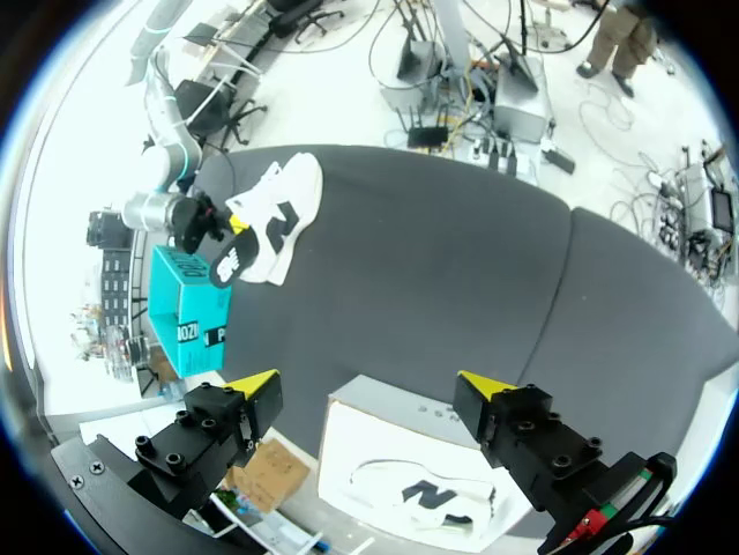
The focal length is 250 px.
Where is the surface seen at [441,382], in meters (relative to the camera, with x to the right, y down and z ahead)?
(0.117, 0.161, 0.366)

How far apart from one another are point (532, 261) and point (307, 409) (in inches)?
20.75

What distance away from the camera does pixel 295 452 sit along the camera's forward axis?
59.93 inches

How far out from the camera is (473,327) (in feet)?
1.142

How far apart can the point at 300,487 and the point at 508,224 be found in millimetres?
2239

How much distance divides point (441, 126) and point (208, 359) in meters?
1.332

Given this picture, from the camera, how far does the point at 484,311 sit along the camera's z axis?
342 mm

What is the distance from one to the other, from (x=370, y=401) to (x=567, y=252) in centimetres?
38.3

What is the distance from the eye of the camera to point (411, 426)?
11.37 inches

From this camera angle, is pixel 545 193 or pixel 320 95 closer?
pixel 545 193

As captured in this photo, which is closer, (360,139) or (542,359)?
(542,359)

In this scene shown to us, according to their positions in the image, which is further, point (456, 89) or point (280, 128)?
point (280, 128)

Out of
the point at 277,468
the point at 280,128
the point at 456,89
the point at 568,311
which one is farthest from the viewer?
the point at 280,128

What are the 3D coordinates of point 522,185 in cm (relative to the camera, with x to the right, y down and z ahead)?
(24.4, -15.7, 31.3)

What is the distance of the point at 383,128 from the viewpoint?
1.129 meters

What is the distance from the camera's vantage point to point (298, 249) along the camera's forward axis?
49.2 centimetres

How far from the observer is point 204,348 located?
0.555 meters

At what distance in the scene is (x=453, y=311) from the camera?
36.2 centimetres

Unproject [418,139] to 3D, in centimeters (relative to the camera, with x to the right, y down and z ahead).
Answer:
(23.5, -69.9, 101.9)

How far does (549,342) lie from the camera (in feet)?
0.964

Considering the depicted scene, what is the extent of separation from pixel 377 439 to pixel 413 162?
20.55 inches

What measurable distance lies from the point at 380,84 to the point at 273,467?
96.95 inches

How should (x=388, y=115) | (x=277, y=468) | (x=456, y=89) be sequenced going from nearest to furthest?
(x=456, y=89) → (x=388, y=115) → (x=277, y=468)
